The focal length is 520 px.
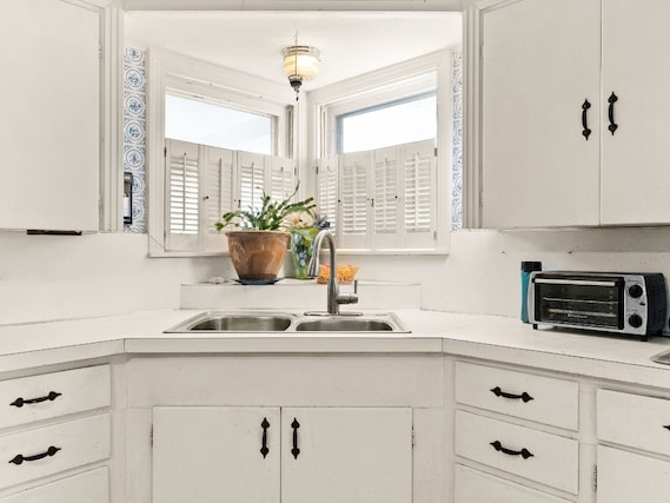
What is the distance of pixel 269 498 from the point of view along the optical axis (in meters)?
1.72

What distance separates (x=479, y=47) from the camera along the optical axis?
1972 millimetres

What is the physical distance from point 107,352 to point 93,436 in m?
0.26

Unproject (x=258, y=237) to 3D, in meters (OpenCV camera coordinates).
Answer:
(-0.36, -0.07, 2.44)

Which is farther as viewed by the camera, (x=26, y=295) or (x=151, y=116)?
(x=151, y=116)

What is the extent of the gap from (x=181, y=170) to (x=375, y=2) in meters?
1.17

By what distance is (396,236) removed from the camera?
2608 mm

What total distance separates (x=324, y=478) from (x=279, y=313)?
79 cm

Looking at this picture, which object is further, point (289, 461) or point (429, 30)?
point (429, 30)

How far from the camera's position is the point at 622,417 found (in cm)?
137

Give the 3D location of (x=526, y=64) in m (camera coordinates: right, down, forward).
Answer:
(0.68, -0.66, 1.83)

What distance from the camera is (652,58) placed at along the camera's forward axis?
1.54m

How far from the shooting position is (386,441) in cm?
171

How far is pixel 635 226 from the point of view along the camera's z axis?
182 cm

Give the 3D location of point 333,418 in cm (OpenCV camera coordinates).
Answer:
(0, 55, 171)

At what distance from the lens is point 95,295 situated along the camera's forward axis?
86.7 inches

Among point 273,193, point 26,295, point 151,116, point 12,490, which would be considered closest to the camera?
point 12,490

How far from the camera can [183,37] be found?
232 centimetres

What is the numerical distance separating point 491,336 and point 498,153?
2.19ft

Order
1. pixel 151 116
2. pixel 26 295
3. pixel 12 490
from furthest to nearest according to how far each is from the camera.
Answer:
pixel 151 116 > pixel 26 295 > pixel 12 490

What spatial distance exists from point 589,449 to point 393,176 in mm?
1569

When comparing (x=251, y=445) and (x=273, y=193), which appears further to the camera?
(x=273, y=193)

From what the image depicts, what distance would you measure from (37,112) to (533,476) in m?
1.95
